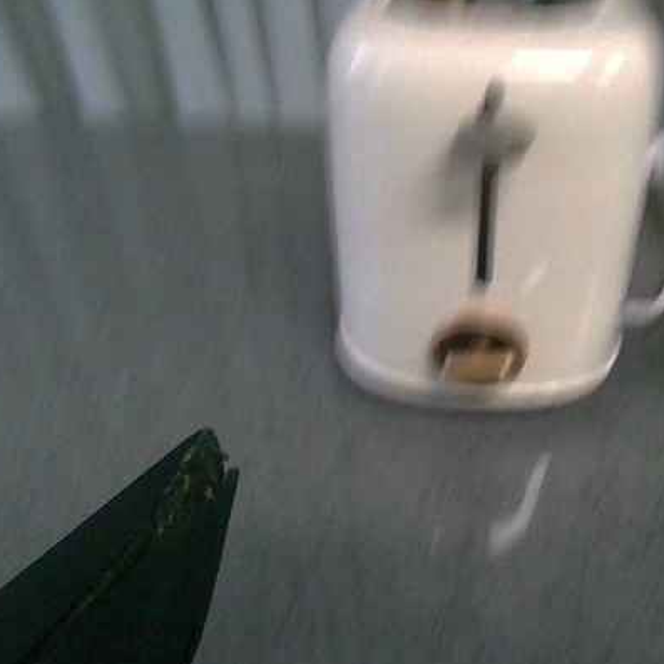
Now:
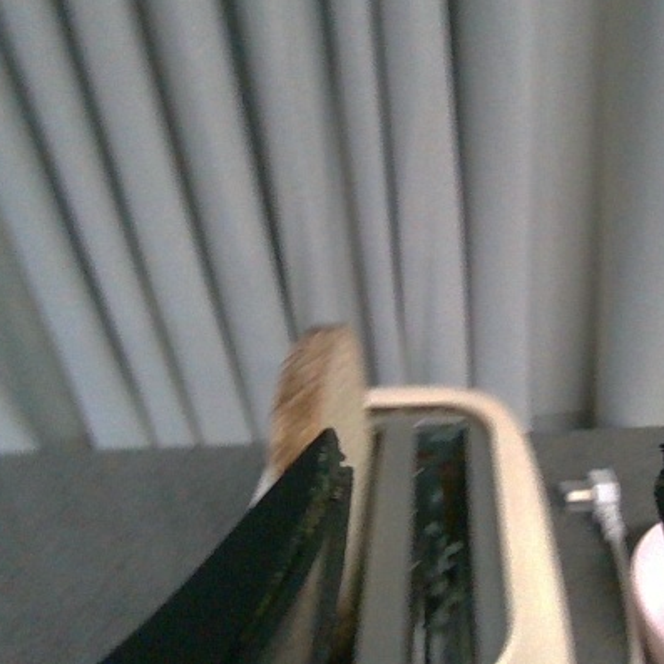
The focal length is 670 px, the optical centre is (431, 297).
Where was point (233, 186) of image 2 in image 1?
out of view
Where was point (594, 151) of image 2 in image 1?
out of view
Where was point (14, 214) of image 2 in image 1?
out of view
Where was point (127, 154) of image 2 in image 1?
out of view
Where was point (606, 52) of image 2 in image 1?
out of view
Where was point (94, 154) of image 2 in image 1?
out of view
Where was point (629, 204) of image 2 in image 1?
out of view
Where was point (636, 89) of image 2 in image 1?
out of view
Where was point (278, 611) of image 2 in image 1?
on the gripper
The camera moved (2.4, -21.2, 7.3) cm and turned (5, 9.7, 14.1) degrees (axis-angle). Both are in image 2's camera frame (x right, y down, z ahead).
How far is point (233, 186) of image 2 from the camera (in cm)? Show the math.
Same point in image 1: out of view, so can't triangulate
Depth ≈ 42.8 cm
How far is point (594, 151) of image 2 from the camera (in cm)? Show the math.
Same point in image 1: out of view, so can't triangulate
Depth ≈ 48.9 cm
